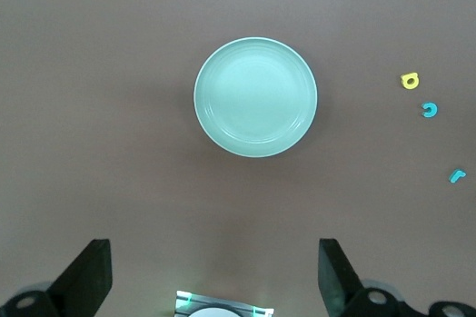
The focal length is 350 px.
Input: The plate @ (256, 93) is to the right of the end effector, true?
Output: Yes
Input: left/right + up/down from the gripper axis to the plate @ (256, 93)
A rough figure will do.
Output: Right by 4 centimetres, up by 6 centimetres
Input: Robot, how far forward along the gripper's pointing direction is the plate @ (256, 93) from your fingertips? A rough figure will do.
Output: 43 centimetres
